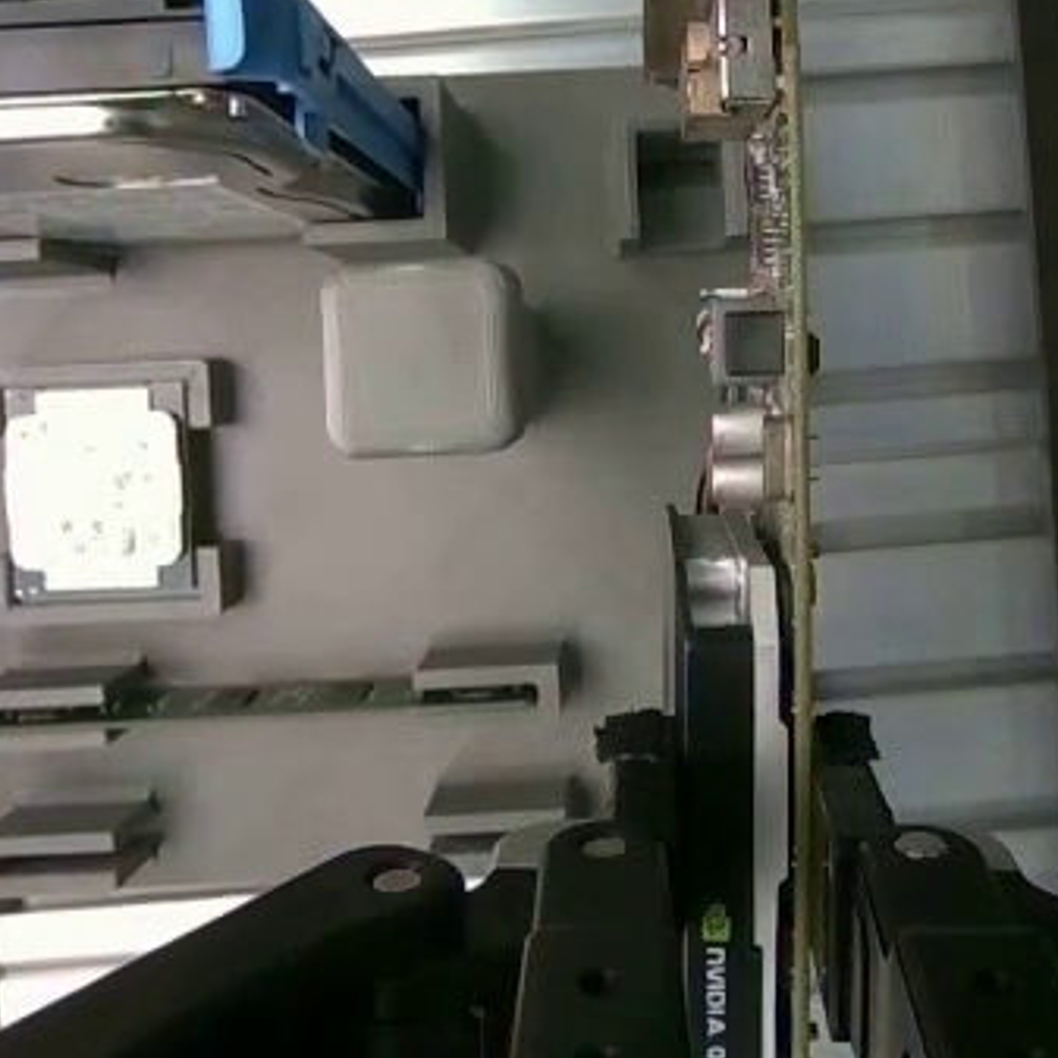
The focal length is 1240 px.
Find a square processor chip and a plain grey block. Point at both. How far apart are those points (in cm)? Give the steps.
Square processor chip: at (95, 485), depth ~ 30.4 cm
Plain grey block: at (428, 353), depth ~ 18.3 cm
Difference across the image ~ 11.1 cm
Depth difference = 30.4 - 18.3 = 12.1 cm
Total distance = sqrt(difference across the image**2 + depth difference**2) = sqrt(11.1**2 + 12.1**2) = 16.4 cm
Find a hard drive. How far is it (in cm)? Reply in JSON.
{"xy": [51, 117], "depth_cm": 17.5}
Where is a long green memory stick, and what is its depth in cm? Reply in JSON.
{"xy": [268, 692], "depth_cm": 31.3}
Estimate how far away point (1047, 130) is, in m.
0.312
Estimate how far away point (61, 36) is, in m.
0.172
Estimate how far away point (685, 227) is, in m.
0.317
